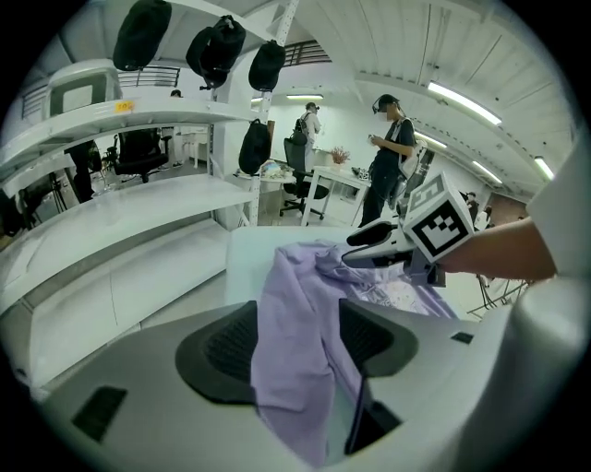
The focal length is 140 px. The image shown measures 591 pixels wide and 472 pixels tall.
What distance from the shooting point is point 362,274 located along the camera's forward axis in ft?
0.937

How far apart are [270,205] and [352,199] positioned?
242.4cm

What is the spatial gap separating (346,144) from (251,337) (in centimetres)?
446.3

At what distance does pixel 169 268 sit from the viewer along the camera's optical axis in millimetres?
676

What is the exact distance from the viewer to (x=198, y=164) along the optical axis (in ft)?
9.076

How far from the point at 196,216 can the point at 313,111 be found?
121.59 inches

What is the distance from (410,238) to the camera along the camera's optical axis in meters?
0.151

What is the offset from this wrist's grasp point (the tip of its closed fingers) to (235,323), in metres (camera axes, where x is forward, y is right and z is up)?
(-0.049, -0.039, 0.008)

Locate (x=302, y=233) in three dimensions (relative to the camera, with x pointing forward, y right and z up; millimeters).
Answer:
(420, 19, 4)

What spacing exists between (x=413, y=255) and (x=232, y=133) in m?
1.204

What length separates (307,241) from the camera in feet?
1.292

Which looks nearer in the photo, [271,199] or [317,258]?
[317,258]

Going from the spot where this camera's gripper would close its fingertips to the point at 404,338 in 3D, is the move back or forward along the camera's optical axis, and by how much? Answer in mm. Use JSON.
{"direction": "back", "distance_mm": 71}

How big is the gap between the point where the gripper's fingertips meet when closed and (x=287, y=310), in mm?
127

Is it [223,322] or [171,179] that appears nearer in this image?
[223,322]

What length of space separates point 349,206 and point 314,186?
1.772m

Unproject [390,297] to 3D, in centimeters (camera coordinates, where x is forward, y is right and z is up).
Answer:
(26.2, 21.1, -14.1)

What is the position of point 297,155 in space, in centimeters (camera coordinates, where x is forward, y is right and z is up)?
(170.9, 2.3, 107.1)

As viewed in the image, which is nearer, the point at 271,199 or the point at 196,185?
the point at 196,185

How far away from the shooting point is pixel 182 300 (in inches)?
26.86

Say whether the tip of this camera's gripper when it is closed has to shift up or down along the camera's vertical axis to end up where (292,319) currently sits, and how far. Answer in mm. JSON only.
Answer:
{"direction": "down", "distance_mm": 81}

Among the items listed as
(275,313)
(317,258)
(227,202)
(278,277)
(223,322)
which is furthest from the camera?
(227,202)

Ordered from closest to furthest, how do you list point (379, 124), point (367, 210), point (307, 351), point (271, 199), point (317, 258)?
point (307, 351) < point (317, 258) < point (367, 210) < point (271, 199) < point (379, 124)

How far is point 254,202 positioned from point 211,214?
0.689 meters

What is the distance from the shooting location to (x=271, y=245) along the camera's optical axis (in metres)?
0.344

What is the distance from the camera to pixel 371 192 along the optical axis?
1329 mm

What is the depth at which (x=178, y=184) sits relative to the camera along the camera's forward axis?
680 mm
